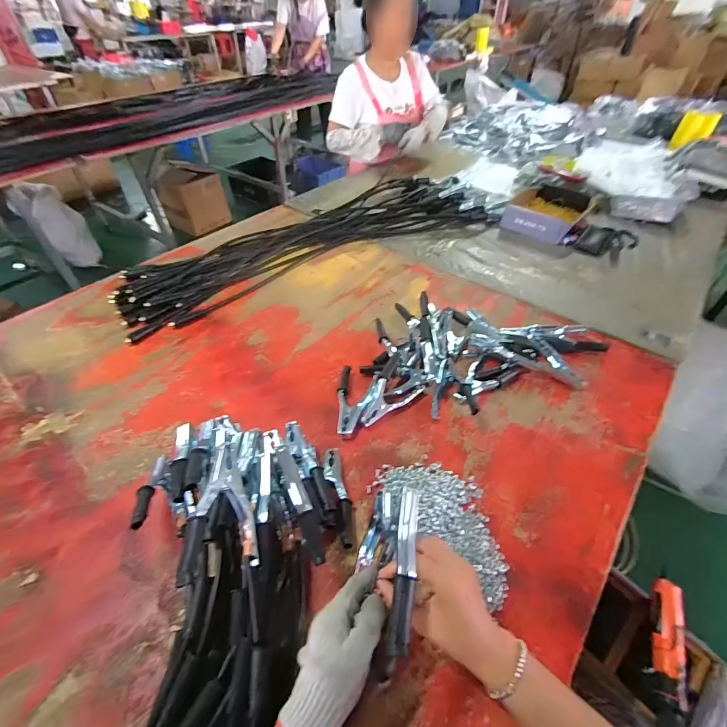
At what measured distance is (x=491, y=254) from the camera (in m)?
1.05

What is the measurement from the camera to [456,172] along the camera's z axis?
1.78 m

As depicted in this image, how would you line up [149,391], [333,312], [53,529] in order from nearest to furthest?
[53,529] < [149,391] < [333,312]

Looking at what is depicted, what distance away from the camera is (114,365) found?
75.8 centimetres

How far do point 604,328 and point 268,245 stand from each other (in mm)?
907

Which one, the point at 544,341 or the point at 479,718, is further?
the point at 544,341

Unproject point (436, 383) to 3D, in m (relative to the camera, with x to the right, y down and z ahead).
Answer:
(0.132, 0.036, 0.653)

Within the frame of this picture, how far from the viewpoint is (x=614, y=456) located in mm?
582

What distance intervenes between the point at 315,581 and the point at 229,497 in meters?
0.17

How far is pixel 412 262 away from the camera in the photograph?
1028mm

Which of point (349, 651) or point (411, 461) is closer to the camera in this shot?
point (349, 651)

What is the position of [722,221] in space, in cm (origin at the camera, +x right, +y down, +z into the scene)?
(124.5, -49.1, 125.4)

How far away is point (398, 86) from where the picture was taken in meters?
1.51

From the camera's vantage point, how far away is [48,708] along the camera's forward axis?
0.39 metres

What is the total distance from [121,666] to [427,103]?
1941 mm

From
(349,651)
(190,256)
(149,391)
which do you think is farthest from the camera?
(190,256)

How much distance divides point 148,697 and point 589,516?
23.21 inches

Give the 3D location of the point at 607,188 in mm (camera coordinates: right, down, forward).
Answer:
(877, -631, 1302)

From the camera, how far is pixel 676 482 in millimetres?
1421

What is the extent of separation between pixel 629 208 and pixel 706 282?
1.323 feet

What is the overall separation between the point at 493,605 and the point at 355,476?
242mm

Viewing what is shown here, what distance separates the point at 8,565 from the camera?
0.49m

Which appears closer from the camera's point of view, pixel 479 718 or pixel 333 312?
pixel 479 718
